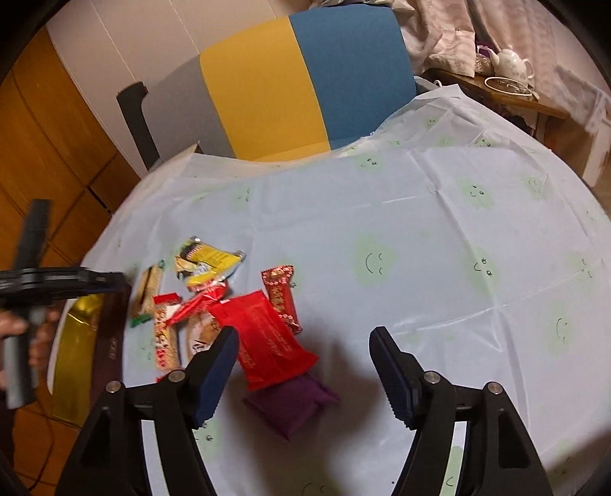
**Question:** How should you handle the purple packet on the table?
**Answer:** Grip it gently and lift it slowly, so that the soft wrapper isn't torn or its contents crushed.

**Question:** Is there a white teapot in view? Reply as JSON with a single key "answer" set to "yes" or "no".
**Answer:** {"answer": "yes"}

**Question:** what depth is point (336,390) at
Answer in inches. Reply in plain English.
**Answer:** Estimated at 7.1 inches.

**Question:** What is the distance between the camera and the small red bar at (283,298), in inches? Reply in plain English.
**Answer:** I'd estimate 9.3 inches.

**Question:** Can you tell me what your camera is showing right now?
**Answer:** My two dark gripper fingers are over a table with a pale smiley-patterned cover and a cluster of colourful wrapped packets, with a grey, yellow and blue chair behind it and someone's hand holding a black device at the left.

